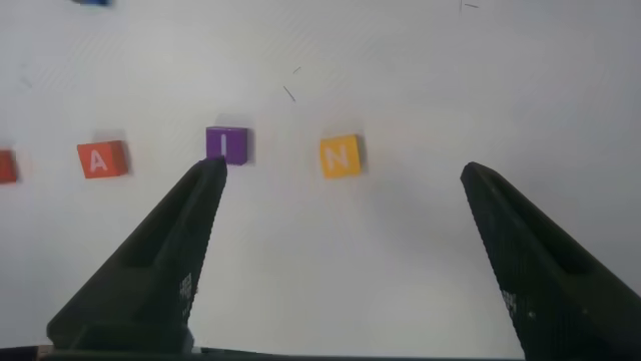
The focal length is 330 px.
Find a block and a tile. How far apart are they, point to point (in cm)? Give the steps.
Block: at (103, 160), depth ≈ 26.8 cm
Tile: at (227, 139), depth ≈ 25.5 cm
Offset across the image ≈ 10.8 cm
Depth offset = 26.8 - 25.5 = 1.3 cm
Distance = √(offset across the image² + depth offset²) = √(10.8² + 1.3²) = 10.9 cm
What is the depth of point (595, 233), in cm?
26.3
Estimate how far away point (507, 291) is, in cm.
9.5
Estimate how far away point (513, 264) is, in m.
0.093
